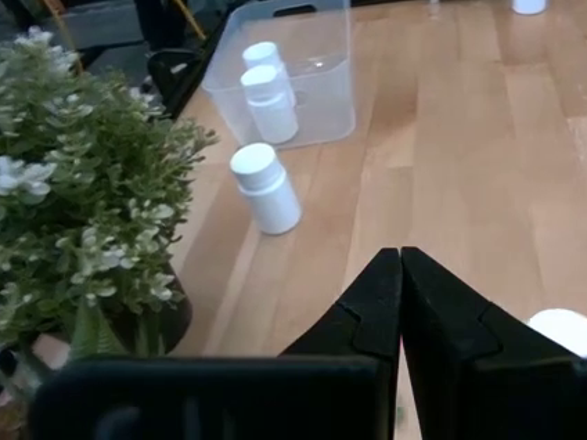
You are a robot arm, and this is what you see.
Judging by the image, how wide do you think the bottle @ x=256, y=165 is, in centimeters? 3.7 centimeters
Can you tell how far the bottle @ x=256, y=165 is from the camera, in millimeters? 339 millimeters
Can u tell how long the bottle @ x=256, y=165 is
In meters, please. 0.077 meters
